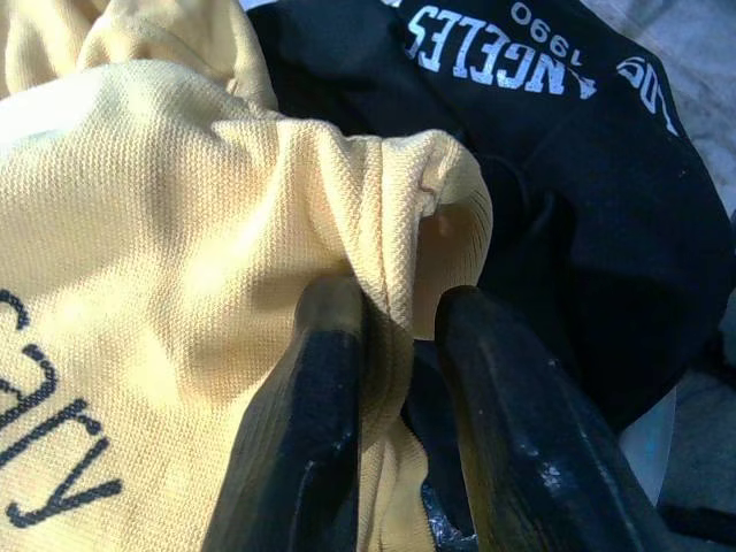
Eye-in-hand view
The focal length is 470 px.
**Question:** How far back from the lens is point (192,420), in m? Roughly is fine. Digits only.
**Answer:** 0.11

**Question:** For this image, determine the depth of point (621,304). I need it in m. Roughly is fine. Digits only.
**Answer:** 0.15

**Question:** which one closer to camera, point (50,299) or point (446,342)?
**Answer:** point (446,342)

**Question:** Taking depth into account, what's the distance between point (192,420) and point (374,68), in m? Roughly is fine. Digits only.
**Answer:** 0.17

**Question:** Depth estimate for point (374,68), please. I need it in m. Roughly is fine. Digits only.
**Answer:** 0.21

**Question:** Tell me the distance between point (621,304) and point (446,342). I need it in m. Roughly is fine. Digits only.
**Answer:** 0.10

**Question:** Distance from camera to point (485,193): does it exceed 0.2 m?
**Answer:** No

